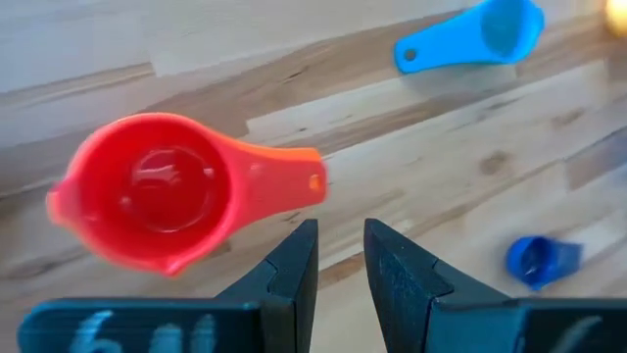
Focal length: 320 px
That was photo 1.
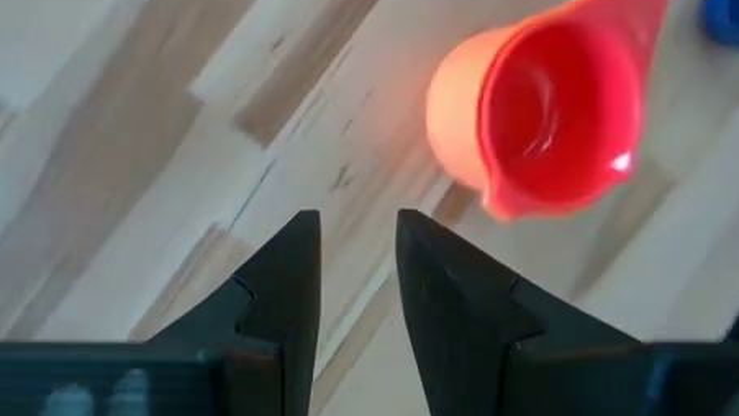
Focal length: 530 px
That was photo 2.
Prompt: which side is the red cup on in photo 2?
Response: Right

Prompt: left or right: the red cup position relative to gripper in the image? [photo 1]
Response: Left

